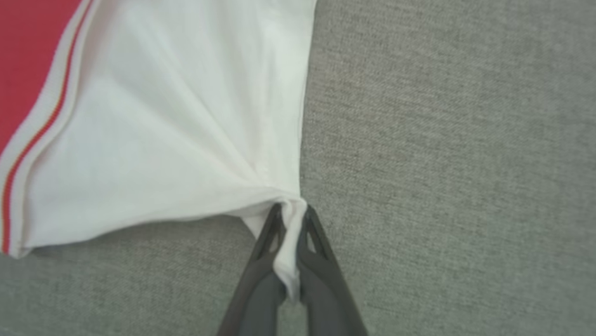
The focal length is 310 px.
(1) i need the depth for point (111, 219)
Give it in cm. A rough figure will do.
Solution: The depth is 11 cm.
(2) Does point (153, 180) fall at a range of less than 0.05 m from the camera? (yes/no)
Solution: No.
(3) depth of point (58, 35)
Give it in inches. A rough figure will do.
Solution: About 5 in.
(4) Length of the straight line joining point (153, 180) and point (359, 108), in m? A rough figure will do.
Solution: Close to 0.08 m.
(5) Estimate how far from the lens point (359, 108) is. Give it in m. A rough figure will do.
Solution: The depth is 0.12 m.
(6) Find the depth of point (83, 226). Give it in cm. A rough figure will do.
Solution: I'd say 11 cm.
